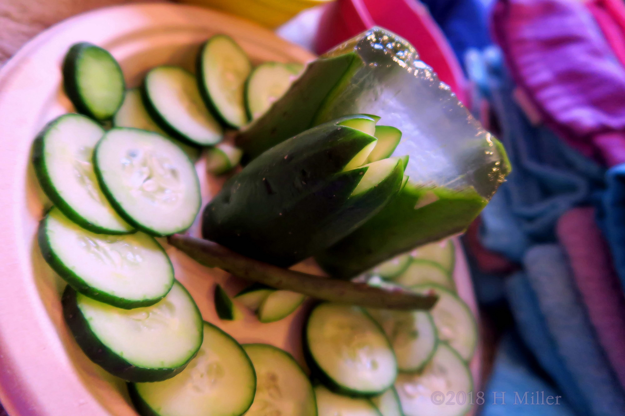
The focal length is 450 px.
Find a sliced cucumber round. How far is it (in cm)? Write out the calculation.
Pixel: (136, 334)
Opposite edges: (67, 324), (201, 342)
Size in pixels = √((201 - 67)² + (342 - 324)²) = 135 px
True size ≈ 4.6 cm
Depth = focal length · true size / size in pixels = 450 · 4.6 / 135 = 15.3 cm
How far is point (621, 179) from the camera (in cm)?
22.8
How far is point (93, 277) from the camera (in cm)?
15.1
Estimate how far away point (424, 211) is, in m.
0.19
